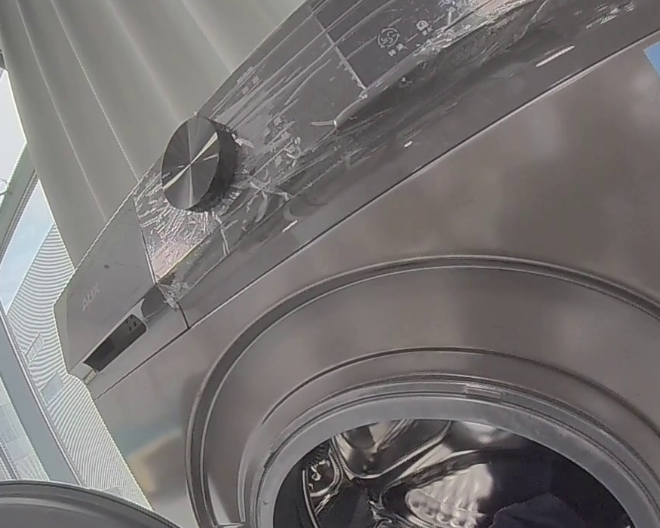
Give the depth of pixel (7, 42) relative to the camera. 123.5 centimeters
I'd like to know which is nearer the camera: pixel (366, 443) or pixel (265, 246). Pixel (265, 246)
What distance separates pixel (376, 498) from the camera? 55.9 centimeters
